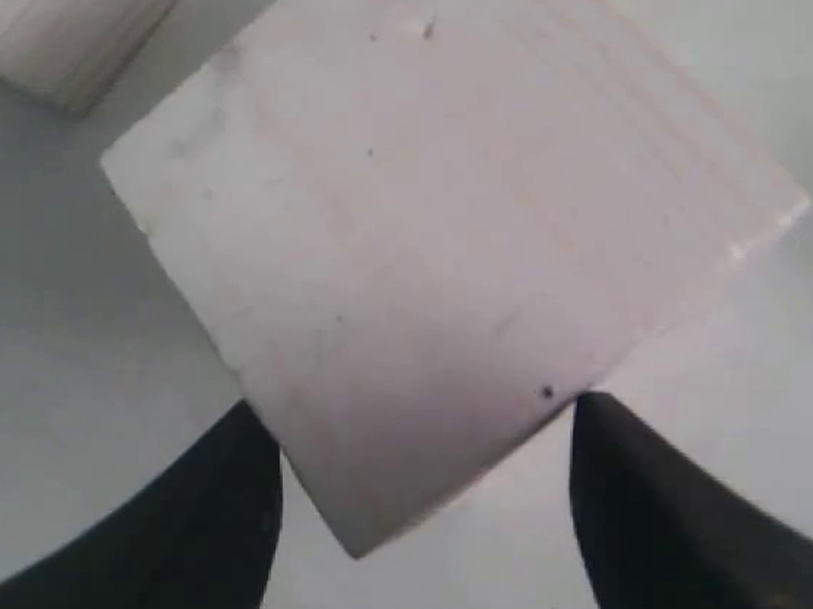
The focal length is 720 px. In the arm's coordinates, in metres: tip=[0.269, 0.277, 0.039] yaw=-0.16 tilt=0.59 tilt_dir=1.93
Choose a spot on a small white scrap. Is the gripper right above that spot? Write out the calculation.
Small white scrap: pixel (56, 9)
Spot straight below the gripper: (425, 451)
Offset right in the picture: about -0.121 m
Offset up in the picture: about 0.110 m
Picture right, in the arm's axes = (cos(yaw), sin(yaw)) = (cos(-0.16), sin(-0.16)) = (0.987, -0.159)
Picture up, in the arm's axes = (-sin(yaw), cos(yaw)) = (0.159, 0.987)
Move = offset right * picture right + offset up * picture up = -0.121 * (0.987, -0.159) + 0.110 * (0.159, 0.987) = (-0.102, 0.128) m
Target = tip + move = (0.269, 0.277) + (-0.102, 0.128) = (0.167, 0.405) m
Distance to move = sqrt((-0.102)^2 + 0.128^2) = 0.164 m
Lined up (within 0.02 m)? 0.164 >= 0.02, so no
